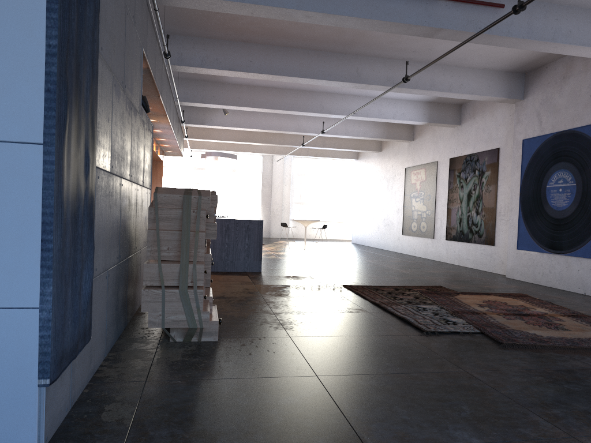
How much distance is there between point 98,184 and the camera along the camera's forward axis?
10.7 ft

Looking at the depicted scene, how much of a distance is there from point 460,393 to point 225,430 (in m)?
1.52

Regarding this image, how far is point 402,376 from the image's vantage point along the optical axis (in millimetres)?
3507

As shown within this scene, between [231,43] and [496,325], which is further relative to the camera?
[231,43]

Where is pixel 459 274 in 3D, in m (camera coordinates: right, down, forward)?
(2.90, 0.85, 10.45)

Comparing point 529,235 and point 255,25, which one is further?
point 529,235

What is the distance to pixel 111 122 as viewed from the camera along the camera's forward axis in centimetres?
361

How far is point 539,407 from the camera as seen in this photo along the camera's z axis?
119 inches

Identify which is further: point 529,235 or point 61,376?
point 529,235

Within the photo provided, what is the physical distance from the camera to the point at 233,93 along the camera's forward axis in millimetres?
11471

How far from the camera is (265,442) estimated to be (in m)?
2.42

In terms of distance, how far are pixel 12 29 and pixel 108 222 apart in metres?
1.73

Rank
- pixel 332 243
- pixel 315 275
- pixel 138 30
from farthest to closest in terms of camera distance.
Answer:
pixel 332 243
pixel 315 275
pixel 138 30

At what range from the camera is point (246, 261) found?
9.37 m

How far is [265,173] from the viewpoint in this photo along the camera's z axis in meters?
23.1

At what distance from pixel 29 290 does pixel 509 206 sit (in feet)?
31.1

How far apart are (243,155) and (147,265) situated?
1932 cm

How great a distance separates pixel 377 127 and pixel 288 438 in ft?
44.6

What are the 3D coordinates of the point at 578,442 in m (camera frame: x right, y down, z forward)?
(1.30, 1.05, 2.55)

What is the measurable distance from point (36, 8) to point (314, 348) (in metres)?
3.01

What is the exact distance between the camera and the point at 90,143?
2792 mm

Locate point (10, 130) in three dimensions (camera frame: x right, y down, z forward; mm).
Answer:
(-1286, -427, 2140)

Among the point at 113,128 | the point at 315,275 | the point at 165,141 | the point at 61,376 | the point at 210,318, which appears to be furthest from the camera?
the point at 165,141
